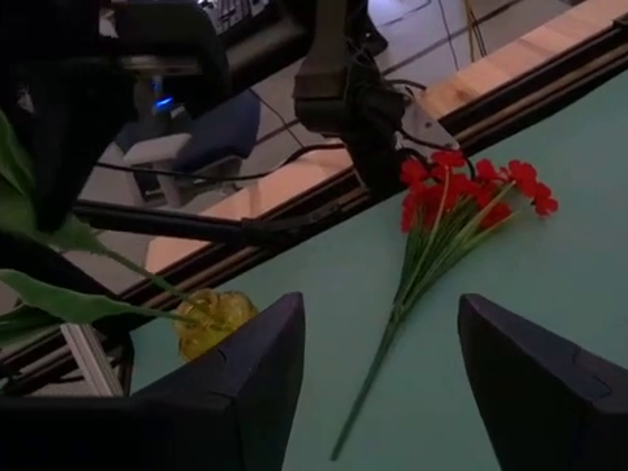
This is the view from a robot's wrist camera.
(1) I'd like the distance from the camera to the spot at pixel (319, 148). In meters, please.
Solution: 0.596 m.
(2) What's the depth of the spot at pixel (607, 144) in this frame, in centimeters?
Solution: 37.8 cm.
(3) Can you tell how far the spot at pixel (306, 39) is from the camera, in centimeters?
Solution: 38.9 cm.
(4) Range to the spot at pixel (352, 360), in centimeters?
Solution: 35.9 cm.
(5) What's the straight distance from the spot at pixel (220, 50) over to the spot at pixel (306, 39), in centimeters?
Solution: 19.5 cm.
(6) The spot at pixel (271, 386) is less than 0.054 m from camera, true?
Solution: No.
